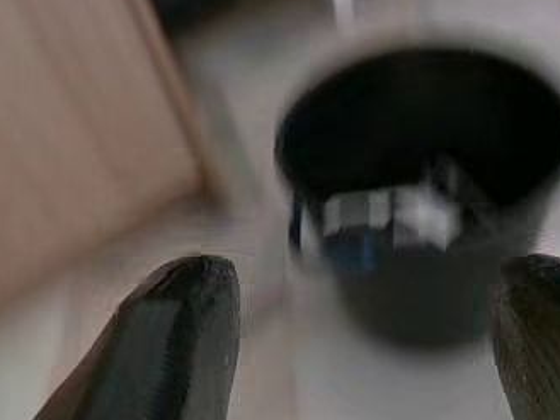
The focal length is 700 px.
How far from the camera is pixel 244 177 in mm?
1091

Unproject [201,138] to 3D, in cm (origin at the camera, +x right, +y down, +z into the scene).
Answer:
(-10.8, -9.8, 95.9)

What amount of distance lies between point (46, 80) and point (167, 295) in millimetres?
777

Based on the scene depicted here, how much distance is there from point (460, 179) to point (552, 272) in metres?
0.83

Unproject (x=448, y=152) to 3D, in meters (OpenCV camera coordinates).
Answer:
(0.220, -0.076, 0.894)

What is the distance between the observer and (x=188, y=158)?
96.9 cm

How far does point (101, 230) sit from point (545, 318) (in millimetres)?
931

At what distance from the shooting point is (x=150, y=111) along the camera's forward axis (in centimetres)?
89.2

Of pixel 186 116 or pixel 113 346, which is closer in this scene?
pixel 113 346

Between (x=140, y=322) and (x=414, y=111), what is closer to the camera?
(x=140, y=322)

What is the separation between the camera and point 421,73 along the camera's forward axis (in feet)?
2.75

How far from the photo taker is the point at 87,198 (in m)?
0.92

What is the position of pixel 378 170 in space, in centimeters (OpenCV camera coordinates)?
(13.3, -5.3, 92.9)

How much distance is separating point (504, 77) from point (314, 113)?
223 mm

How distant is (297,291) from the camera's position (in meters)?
0.94

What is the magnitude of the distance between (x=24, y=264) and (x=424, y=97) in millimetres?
569

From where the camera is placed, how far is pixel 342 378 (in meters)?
0.85

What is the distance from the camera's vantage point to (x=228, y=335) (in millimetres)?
93

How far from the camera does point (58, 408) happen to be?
0.07 m

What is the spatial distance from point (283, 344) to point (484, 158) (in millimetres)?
350
